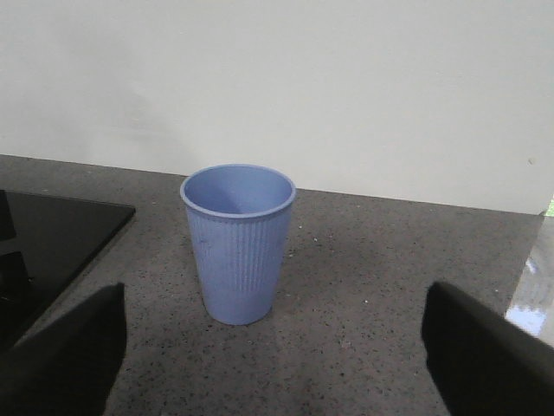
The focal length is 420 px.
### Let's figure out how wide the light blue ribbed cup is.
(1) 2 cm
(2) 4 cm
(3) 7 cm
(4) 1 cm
3

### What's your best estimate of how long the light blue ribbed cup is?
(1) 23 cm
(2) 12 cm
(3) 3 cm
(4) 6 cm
2

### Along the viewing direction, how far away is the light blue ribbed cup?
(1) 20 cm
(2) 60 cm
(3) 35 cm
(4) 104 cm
3

